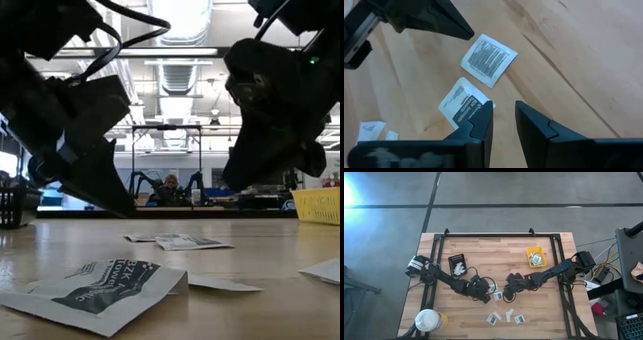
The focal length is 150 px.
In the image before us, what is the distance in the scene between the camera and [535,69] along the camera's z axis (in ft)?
0.53

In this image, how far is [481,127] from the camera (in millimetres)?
67

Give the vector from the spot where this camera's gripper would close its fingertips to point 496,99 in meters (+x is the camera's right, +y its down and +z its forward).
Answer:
(-0.006, -0.001, 0.057)

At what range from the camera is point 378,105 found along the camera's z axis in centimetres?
22.2

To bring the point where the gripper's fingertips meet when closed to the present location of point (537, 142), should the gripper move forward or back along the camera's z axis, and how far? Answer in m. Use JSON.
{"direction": "back", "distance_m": 0.038}

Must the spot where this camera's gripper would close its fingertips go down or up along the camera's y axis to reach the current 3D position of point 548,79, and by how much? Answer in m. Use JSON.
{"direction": "up", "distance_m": 0.022}

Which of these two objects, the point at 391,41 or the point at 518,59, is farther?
the point at 391,41

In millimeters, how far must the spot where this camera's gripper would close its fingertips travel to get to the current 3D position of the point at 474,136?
52

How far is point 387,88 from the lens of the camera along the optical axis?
0.23m

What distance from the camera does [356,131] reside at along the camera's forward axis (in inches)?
8.72

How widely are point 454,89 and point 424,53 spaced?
0.08 meters

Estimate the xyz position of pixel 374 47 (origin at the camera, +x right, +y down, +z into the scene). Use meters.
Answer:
(-0.210, -0.063, 0.266)

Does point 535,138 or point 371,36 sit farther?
point 371,36

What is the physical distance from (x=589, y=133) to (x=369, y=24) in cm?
21.4

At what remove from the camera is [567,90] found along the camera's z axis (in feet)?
0.48

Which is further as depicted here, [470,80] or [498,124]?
[470,80]

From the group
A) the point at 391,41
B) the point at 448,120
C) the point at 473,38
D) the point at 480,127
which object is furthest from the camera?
the point at 391,41

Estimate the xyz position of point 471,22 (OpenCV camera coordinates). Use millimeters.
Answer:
(-29, -83, 208)

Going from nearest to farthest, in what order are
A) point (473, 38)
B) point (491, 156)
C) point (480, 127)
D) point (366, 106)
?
point (480, 127)
point (491, 156)
point (473, 38)
point (366, 106)

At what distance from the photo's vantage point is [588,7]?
0.528 ft

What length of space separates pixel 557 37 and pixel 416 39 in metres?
0.20

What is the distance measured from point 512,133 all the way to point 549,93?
5.5 centimetres

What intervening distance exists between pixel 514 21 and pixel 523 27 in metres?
0.01

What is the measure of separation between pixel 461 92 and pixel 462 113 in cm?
2.6

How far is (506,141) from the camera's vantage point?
15.1 centimetres

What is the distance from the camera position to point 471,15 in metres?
0.21

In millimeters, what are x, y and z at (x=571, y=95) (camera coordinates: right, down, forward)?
(74, 12, 143)
